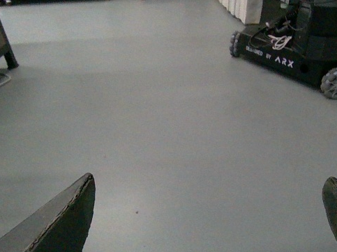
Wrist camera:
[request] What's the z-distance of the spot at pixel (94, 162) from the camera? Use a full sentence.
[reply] The estimated depth of the spot at pixel (94, 162) from the camera is 93.7 cm.
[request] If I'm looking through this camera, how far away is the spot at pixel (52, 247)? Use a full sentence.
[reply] Along the camera's viewing axis, the spot at pixel (52, 247) is 7.6 cm out.
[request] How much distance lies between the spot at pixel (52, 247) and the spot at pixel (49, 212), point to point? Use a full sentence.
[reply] The segment joining the spot at pixel (52, 247) and the spot at pixel (49, 212) has a length of 0.9 cm.
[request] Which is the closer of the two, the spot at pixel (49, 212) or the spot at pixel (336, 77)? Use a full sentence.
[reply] Between the spot at pixel (49, 212) and the spot at pixel (336, 77), the one more in the foreground is the spot at pixel (49, 212).
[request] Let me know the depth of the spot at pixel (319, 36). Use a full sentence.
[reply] Seen from the camera, the spot at pixel (319, 36) lies at a depth of 103.6 cm.
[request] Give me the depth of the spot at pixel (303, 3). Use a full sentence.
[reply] The depth at the spot at pixel (303, 3) is 106.0 cm.
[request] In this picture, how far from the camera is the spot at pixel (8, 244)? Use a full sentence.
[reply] From the lens, the spot at pixel (8, 244) is about 6.9 cm away.
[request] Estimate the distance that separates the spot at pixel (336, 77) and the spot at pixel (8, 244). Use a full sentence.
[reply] The distance from the spot at pixel (336, 77) to the spot at pixel (8, 244) is 131.9 cm.
